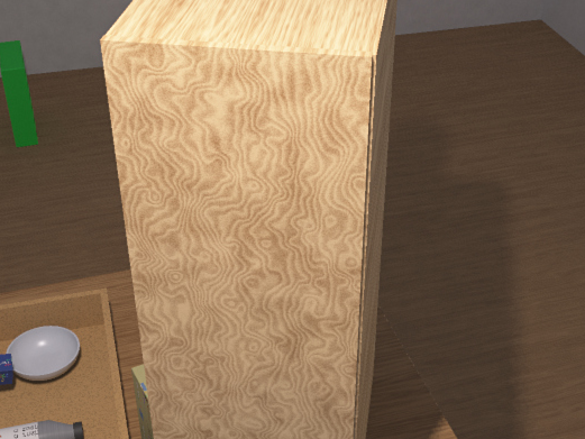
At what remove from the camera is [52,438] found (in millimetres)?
1375

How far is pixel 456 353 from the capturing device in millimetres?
2767

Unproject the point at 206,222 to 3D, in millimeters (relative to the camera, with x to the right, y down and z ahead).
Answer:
(-87, 3, 918)

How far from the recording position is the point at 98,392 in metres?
1.512

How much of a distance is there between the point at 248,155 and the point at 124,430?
646 mm

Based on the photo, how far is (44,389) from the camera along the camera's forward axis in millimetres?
1519

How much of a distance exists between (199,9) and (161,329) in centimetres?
35.6

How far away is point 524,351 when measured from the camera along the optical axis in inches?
109.03

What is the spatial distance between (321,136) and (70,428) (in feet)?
2.545

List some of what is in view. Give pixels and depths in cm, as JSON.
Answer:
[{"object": "bowl", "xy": [44, 353], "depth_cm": 158.4}]

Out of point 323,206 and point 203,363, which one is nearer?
point 323,206

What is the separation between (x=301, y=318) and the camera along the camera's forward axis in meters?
0.971

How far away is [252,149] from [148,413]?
581 mm

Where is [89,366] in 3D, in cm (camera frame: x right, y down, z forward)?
(-34.9, 25.3, 156.2)

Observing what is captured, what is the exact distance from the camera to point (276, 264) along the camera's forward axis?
36.77 inches

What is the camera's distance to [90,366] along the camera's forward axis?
1.562 meters
